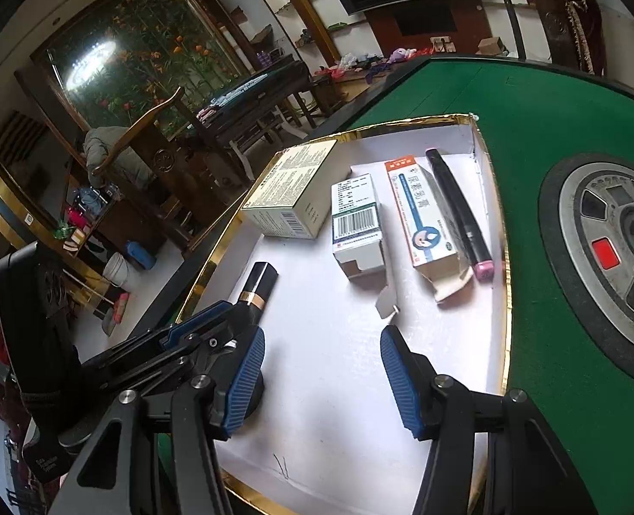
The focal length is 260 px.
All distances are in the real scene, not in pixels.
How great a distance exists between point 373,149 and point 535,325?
0.22 metres

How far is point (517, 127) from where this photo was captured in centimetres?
20.8

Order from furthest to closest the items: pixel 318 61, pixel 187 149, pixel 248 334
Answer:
pixel 318 61, pixel 187 149, pixel 248 334

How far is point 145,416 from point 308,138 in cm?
40.2

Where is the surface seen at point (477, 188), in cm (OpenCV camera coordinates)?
(13.3, -5.8, 18.6)

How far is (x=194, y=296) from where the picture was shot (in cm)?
21.4

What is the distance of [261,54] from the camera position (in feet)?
7.97

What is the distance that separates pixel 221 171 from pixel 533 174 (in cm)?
224.3

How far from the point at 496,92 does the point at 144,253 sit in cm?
278.0

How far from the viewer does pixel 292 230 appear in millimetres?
237

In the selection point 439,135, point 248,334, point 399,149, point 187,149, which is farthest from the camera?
point 187,149

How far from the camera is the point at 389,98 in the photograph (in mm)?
374

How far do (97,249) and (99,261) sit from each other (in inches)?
5.47

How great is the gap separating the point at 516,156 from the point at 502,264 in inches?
6.20

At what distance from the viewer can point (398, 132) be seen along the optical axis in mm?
233

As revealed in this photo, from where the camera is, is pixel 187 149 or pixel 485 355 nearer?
pixel 485 355

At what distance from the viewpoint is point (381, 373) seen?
0.472 ft

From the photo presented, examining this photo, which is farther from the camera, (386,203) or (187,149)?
(187,149)

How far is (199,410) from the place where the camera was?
63mm

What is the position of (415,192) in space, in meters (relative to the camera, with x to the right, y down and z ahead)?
(0.076, -0.050, 0.191)

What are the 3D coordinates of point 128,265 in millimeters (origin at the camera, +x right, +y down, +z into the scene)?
(-1921, 76, 2199)

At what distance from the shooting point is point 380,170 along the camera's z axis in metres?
0.26

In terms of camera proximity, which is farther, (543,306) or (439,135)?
(439,135)
